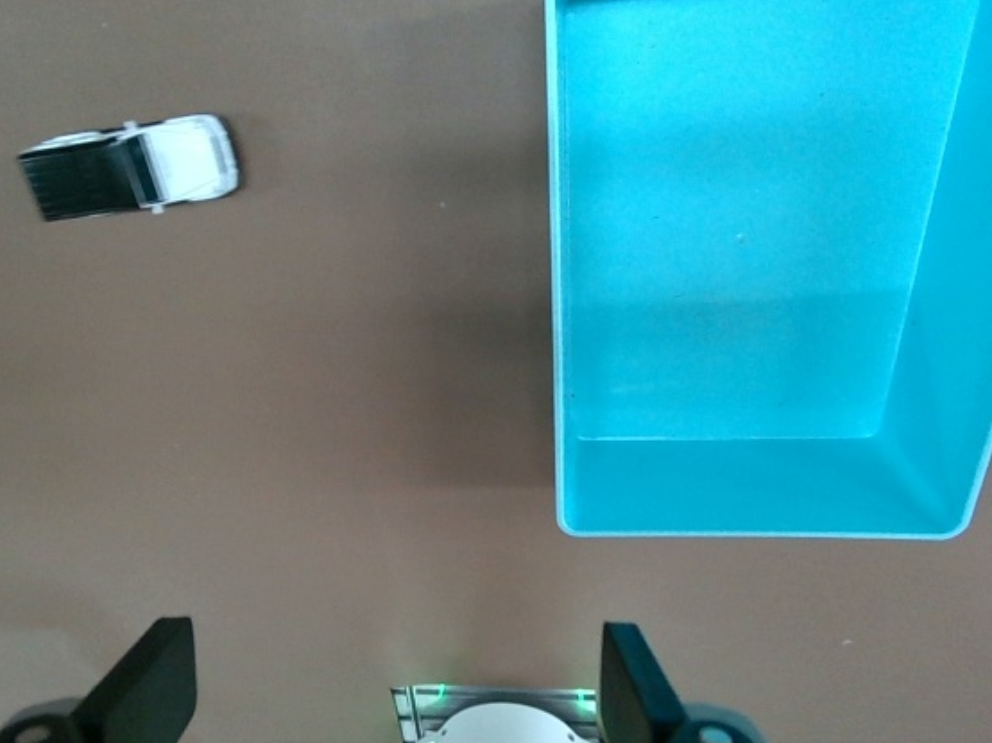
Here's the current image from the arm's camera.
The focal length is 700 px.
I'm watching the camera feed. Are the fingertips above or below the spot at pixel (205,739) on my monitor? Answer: above
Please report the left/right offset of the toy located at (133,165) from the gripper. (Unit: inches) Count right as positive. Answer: -7.3
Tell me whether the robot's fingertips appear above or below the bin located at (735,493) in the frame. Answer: below
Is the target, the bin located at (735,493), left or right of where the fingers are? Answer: right
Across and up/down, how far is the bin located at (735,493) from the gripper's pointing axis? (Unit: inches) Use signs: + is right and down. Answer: 7.9, 1.7
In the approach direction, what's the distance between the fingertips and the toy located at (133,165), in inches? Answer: 11.6
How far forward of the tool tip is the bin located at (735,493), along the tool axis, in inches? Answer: 11.2
